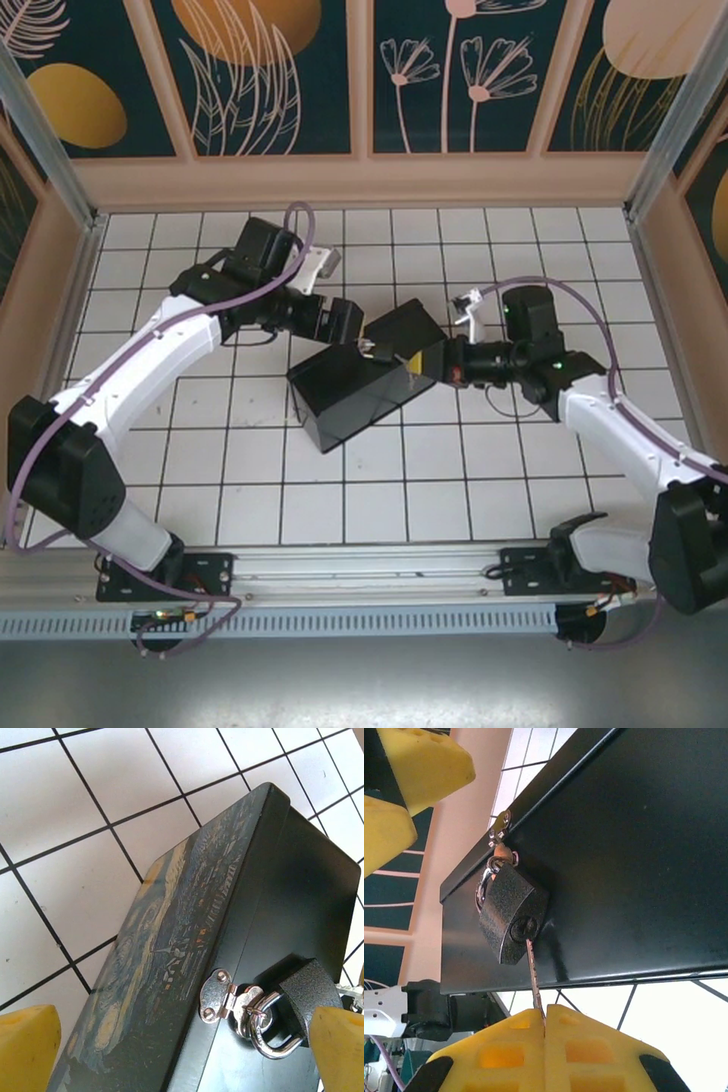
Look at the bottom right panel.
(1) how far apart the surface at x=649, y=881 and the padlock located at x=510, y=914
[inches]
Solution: 2.0
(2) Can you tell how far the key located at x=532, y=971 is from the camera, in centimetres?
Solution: 10.7
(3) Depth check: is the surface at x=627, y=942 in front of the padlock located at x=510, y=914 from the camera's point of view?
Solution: yes
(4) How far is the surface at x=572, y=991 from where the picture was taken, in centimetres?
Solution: 35.9
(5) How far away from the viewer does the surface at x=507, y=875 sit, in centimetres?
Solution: 11.9
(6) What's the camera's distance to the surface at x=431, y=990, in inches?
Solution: 18.5
